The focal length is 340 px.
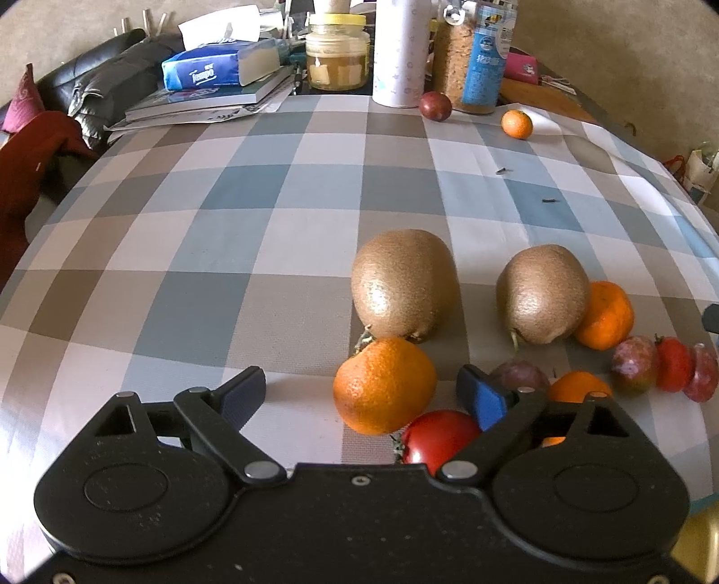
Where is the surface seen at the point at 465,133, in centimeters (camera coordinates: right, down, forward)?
(11.4, -17.6, 32.8)

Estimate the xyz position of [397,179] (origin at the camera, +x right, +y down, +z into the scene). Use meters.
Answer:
(0.029, -0.093, 0.263)

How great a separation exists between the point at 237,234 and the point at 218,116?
239mm

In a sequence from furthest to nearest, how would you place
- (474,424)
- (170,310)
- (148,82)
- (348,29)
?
(148,82) → (348,29) → (170,310) → (474,424)

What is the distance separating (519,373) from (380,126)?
297mm

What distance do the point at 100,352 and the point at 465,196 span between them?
0.286m

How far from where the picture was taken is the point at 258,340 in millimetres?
171

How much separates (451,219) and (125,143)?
1.390ft

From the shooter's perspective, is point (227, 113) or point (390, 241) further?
point (227, 113)

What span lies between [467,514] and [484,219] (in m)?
0.225

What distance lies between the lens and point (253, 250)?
212mm

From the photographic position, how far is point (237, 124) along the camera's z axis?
337 millimetres

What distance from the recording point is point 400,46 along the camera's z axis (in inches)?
11.89

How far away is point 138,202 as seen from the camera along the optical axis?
0.249 metres

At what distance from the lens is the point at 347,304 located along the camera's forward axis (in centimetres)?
18.8

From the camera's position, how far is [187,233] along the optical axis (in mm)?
221

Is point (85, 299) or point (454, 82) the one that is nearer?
point (85, 299)

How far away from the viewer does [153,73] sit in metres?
0.542

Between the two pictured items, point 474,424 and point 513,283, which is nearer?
point 474,424

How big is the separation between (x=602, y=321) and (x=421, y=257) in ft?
0.358

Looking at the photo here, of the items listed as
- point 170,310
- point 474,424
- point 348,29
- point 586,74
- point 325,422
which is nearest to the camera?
point 474,424

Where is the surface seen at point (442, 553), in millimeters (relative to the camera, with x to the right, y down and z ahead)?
(12, 40, 39)

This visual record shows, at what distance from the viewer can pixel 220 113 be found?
35.4 centimetres
